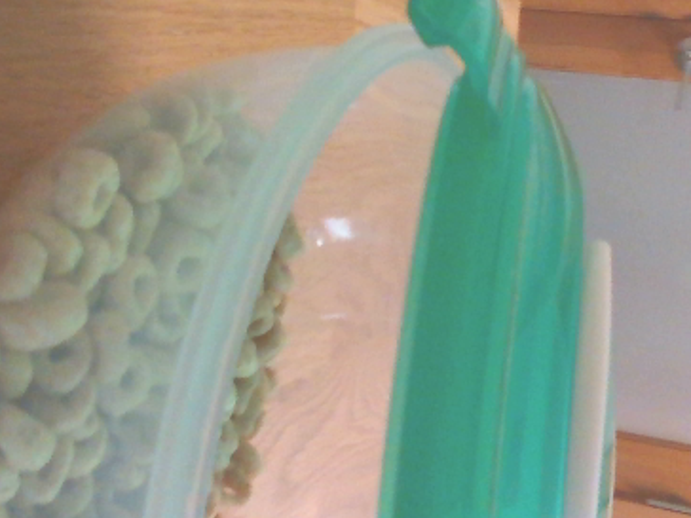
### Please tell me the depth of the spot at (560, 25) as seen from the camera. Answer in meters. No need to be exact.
1.89

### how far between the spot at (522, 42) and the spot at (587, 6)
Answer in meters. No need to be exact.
0.12

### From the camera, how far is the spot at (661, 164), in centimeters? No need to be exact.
187

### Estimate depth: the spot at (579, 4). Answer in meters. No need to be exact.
1.86

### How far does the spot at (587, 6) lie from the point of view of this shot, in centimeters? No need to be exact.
185

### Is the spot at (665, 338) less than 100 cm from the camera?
No

